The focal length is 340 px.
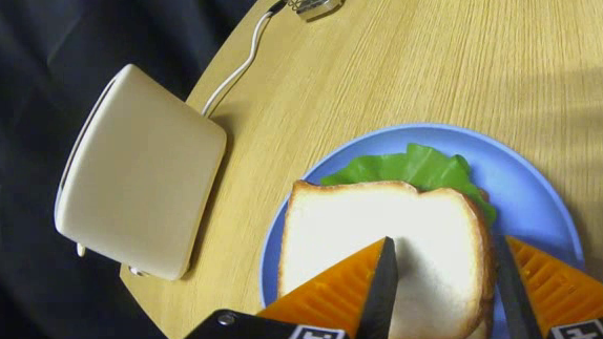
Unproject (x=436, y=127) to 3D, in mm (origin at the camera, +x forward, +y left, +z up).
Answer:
(194, -80, 28)

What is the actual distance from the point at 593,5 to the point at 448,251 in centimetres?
25.1

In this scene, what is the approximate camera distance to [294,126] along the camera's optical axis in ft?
1.19

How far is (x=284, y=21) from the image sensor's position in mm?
543

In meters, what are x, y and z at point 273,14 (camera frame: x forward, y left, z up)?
(0.596, 0.074, 0.323)

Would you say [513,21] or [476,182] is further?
[513,21]

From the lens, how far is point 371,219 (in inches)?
6.60

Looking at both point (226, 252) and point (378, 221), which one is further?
point (226, 252)

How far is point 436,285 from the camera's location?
5.30 inches

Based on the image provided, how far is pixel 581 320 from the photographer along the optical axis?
0.06m

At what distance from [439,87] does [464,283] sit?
188 mm

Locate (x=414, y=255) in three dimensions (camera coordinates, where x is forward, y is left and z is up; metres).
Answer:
(0.147, -0.047, -0.046)

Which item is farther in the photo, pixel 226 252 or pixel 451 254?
pixel 226 252

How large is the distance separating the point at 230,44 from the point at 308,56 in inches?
12.58

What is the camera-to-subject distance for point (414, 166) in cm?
20.8

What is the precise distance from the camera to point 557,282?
8.6 centimetres

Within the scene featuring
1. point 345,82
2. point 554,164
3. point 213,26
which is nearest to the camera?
point 554,164

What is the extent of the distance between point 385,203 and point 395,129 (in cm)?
7.6

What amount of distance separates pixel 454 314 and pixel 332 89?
0.28 meters

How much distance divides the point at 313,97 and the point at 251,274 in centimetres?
21.7

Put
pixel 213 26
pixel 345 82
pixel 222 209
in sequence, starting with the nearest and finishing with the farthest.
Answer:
pixel 345 82 < pixel 222 209 < pixel 213 26

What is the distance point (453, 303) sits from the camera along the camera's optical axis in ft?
0.42

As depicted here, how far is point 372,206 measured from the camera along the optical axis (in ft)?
0.56
